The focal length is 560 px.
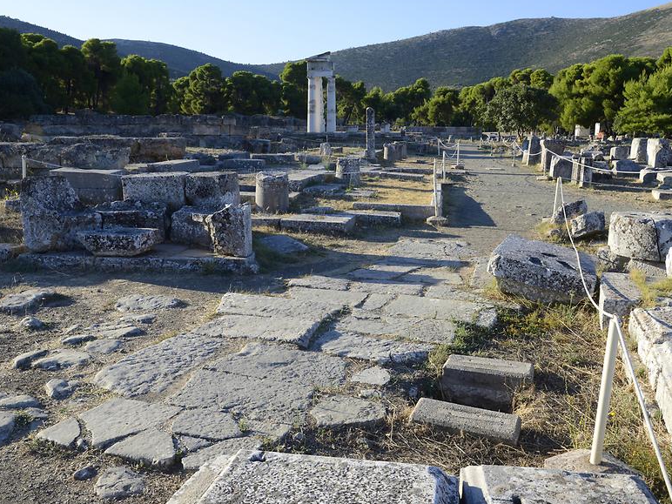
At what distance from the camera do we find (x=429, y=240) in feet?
30.4

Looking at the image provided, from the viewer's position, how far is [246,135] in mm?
34149

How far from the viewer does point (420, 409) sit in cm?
353

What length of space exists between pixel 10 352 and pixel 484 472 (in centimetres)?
394

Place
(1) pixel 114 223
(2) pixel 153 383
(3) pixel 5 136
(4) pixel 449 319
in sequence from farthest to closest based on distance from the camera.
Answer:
(3) pixel 5 136 → (1) pixel 114 223 → (4) pixel 449 319 → (2) pixel 153 383

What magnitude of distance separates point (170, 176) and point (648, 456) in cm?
691

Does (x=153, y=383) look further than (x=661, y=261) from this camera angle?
No

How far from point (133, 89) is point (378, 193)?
125ft

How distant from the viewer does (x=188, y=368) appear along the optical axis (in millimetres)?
4186

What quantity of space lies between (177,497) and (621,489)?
1.81 m

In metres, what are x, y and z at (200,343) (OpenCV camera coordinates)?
(-1.13, 0.77, 4.66)

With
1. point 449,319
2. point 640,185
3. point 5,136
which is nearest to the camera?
point 449,319

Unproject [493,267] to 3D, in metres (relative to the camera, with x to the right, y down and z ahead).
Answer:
(1.60, 0.16, 5.64)

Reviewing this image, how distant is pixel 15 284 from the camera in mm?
6326

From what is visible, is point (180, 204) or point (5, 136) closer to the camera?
point (180, 204)

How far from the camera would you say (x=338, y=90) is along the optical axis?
6609 centimetres

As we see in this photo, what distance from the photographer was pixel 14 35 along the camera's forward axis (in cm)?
3982

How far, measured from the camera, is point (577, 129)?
169 ft

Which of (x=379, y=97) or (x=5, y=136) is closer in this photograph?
(x=5, y=136)

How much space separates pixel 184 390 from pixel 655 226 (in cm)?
509

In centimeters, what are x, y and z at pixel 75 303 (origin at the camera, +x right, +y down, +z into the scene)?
(-270, 53, 577)

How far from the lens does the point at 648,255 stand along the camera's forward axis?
237 inches

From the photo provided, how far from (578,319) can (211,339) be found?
3.31 m
